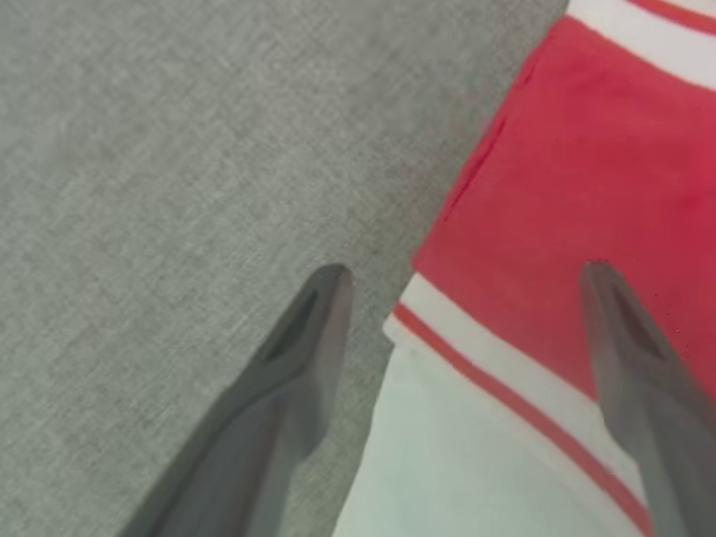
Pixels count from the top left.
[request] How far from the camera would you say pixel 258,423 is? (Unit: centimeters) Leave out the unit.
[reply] 7.7
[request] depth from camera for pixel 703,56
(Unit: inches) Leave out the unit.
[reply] 4.3
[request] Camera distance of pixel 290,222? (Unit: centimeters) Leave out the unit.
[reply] 14.4
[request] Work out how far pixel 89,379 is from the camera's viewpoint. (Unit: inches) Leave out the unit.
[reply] 6.2
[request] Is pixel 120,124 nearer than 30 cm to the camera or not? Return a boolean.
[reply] True
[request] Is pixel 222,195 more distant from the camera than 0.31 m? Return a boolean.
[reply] False
